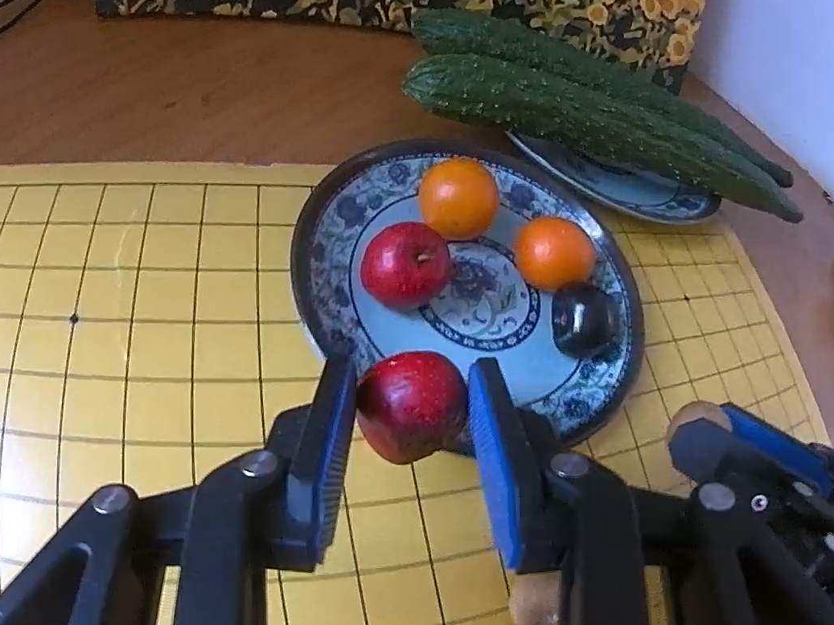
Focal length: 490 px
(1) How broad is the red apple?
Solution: 0.031 metres.
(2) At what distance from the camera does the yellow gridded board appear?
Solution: 0.157 metres.
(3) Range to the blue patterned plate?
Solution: 0.198 metres.
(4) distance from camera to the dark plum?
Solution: 0.176 metres.
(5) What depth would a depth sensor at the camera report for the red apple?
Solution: 0.165 metres.
